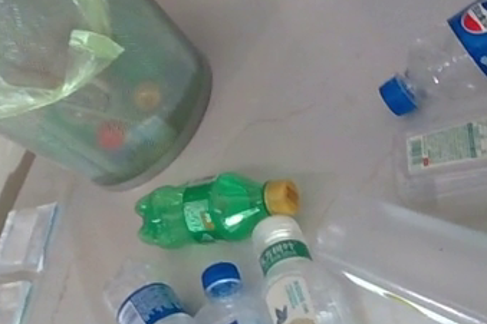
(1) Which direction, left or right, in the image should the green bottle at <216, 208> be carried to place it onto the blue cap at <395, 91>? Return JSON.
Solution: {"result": "right"}
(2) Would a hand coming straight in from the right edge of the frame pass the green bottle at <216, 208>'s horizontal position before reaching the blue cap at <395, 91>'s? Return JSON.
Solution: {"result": "no"}
